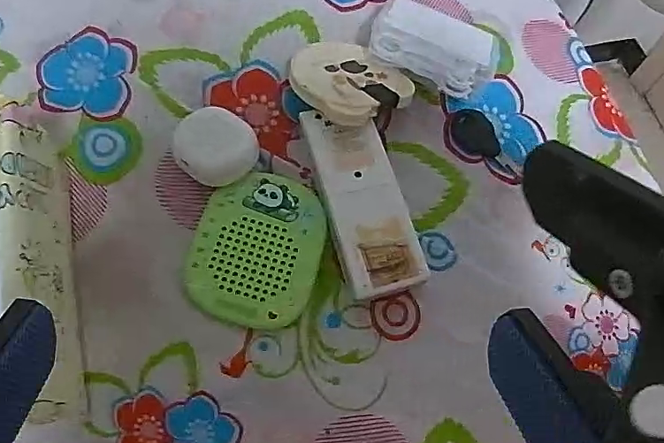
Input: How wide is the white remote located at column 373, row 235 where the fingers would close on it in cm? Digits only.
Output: 4.5
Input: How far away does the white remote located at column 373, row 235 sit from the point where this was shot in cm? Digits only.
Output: 29.6
